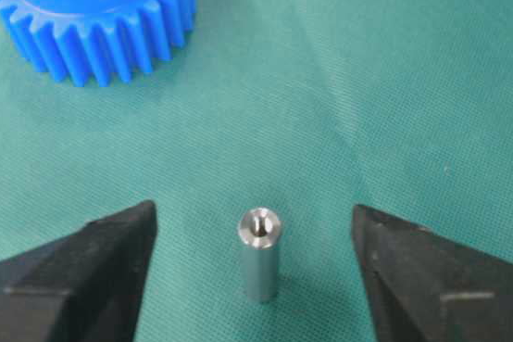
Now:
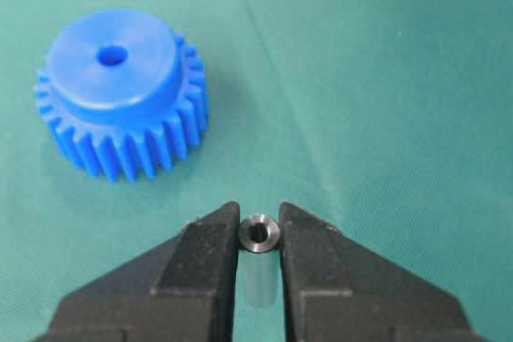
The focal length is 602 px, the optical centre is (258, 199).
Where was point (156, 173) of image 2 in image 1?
[132, 77]
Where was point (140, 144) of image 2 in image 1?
[110, 34]
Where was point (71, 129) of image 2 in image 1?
[28, 18]
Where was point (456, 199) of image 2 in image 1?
[489, 105]
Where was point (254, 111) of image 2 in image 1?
[249, 8]
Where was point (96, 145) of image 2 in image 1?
[58, 37]
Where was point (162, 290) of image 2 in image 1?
on the gripper
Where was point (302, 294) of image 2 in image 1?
on the gripper
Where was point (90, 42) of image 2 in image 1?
out of view
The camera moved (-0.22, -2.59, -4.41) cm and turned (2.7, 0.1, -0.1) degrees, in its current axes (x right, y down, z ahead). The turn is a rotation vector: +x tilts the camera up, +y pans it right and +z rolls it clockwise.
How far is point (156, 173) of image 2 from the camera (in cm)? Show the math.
Same point in image 1: (132, 77)
Lens distortion: small
Without the rotation = (132, 77) rotated by (-2.7, -0.1, 0.1) degrees = (132, 106)
Shift in y = 106 - 173 = -67 px
Pixels from centre = 106 - 199 = -93 px
Depth = (focal length · move down - pixels from centre · move ahead) / shift = (602 · (-2.59) - (-93) · (-4.41)) / (-67) = (-1559.18 - 410.13) / (-67) = -1969.31 / (-67) = 29.4 cm
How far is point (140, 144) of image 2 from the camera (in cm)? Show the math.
Same point in image 1: (110, 34)
Lens distortion: small
Without the rotation = (110, 34) rotated by (-2.7, -0.1, 0.1) degrees = (111, 64)
Shift in y = 64 - 144 = -80 px
Pixels from centre = 64 - 199 = -135 px
Depth = (focal length · move down - pixels from centre · move ahead) / shift = (602 · (-2.59) - (-135) · (-4.41)) / (-80) = (-1559.18 - 595.35) / (-80) = -2154.53 / (-80) = 26.9 cm
